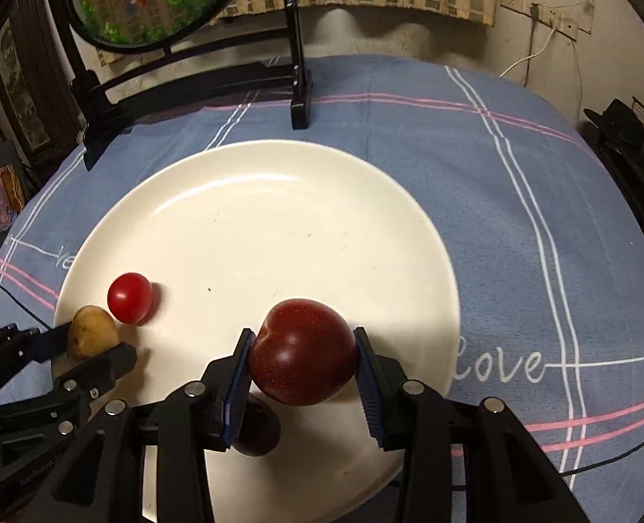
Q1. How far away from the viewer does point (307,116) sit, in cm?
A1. I'd estimate 27.9 centimetres.

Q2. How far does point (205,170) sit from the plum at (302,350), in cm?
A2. Roughly 17.5 centimetres in a straight line.

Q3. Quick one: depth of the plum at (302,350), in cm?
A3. Depth: 8.9 centimetres.

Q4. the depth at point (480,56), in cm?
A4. Around 62.8 centimetres.

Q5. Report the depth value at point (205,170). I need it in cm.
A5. Around 20.1 centimetres.

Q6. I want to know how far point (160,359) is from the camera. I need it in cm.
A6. Roughly 14.0 centimetres from the viewpoint.

